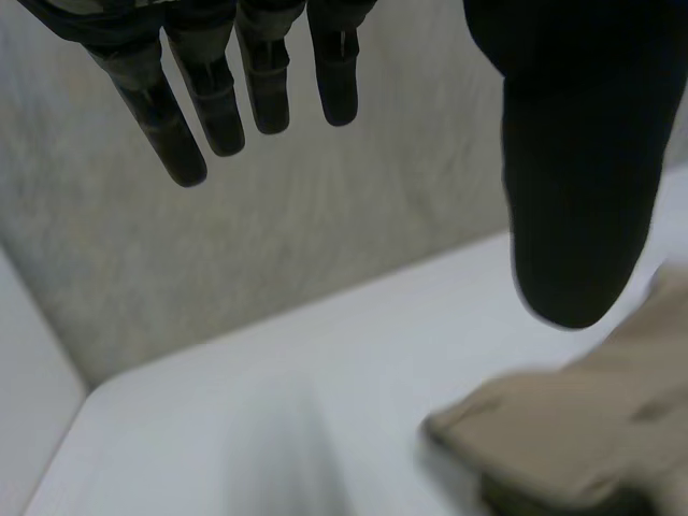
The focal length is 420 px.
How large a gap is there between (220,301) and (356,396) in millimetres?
306

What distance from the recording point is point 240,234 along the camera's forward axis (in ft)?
2.139

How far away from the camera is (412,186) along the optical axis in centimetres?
70.1

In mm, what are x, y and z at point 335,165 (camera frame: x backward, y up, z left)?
(-659, 151, 14)

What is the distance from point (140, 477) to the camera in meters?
0.438

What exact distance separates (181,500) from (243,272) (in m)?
0.347

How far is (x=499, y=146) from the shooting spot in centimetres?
71.9

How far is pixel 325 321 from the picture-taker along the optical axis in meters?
0.641

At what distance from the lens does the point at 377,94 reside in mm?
644

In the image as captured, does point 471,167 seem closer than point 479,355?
No

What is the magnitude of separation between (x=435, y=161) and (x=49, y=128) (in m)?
0.559

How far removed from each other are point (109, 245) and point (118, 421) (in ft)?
0.805

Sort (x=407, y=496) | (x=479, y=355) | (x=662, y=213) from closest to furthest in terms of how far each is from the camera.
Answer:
(x=407, y=496), (x=479, y=355), (x=662, y=213)

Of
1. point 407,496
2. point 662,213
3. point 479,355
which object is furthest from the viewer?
point 662,213

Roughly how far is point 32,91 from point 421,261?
0.613 meters

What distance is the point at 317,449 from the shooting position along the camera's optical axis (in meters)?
0.412

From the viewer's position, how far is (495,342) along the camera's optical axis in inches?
19.27

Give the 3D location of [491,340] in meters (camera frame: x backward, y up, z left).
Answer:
(-0.495, -0.093, -0.173)

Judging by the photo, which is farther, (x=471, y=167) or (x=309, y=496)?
(x=471, y=167)

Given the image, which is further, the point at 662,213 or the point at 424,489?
the point at 662,213

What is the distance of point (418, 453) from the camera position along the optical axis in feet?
1.229

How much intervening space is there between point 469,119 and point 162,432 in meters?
0.637

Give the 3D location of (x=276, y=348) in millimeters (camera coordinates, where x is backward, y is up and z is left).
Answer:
(-604, -125, 98)
